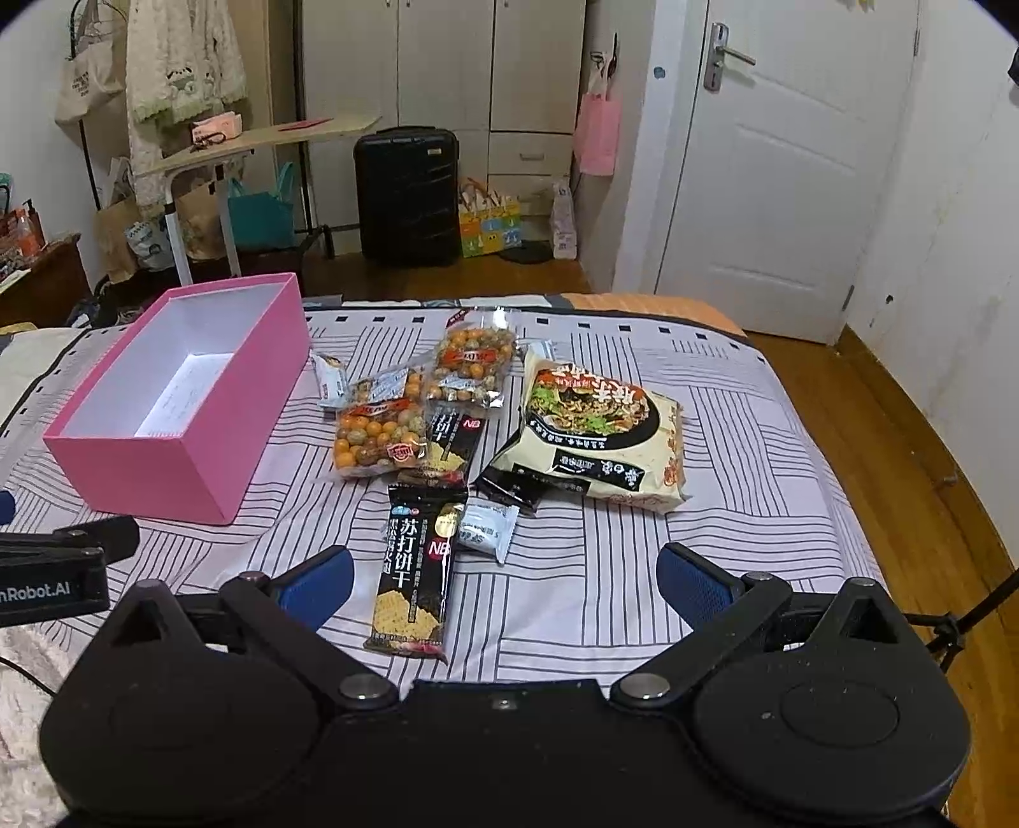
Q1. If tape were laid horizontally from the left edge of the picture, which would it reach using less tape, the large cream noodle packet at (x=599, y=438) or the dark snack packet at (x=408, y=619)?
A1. the dark snack packet

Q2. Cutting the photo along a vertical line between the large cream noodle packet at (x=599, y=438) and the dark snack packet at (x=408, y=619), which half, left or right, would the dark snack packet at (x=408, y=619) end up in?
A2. left

